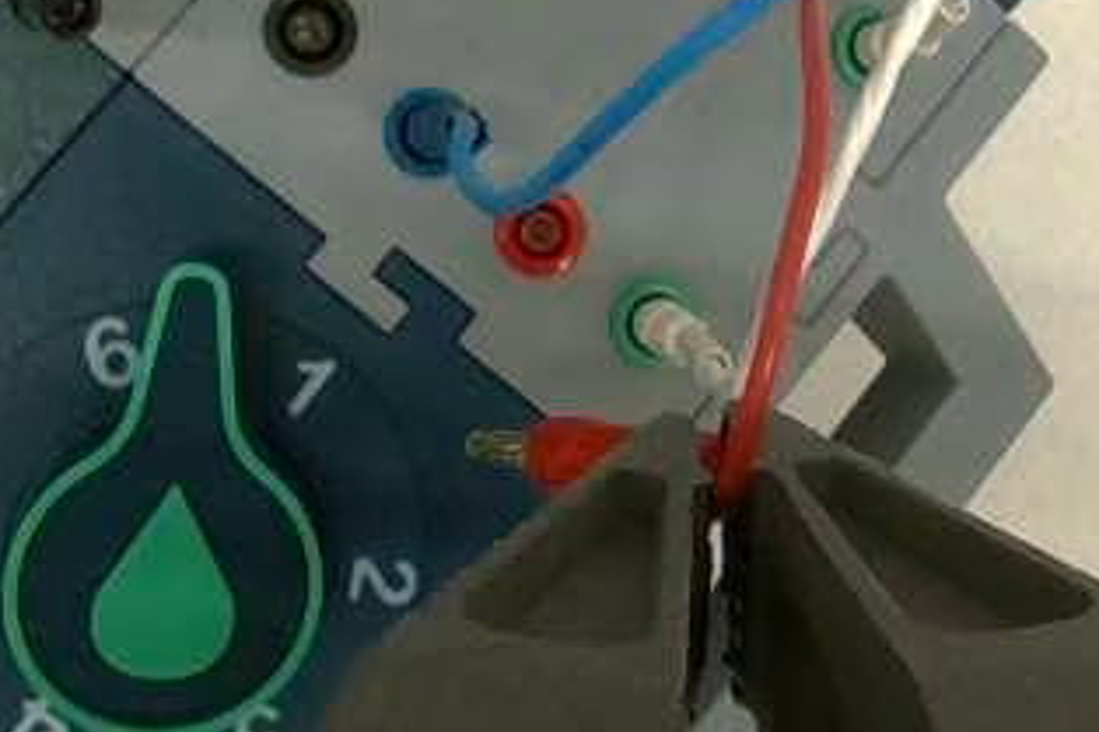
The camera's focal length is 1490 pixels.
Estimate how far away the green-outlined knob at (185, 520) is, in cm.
19.9
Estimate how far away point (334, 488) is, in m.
0.223
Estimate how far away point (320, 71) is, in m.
0.218
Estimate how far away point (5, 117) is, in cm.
21.0
